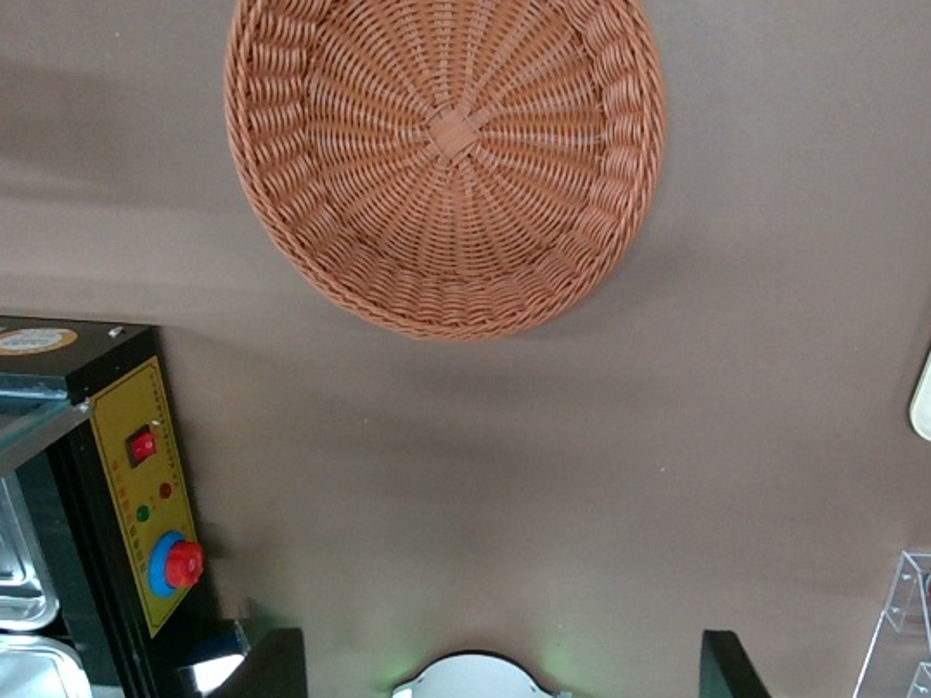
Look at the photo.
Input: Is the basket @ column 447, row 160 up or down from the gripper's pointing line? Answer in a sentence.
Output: Go up.
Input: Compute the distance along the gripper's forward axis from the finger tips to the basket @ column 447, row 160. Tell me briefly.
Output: 367 mm more.
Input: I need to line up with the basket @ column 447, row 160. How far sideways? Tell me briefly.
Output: 68 mm to the left, more or less.
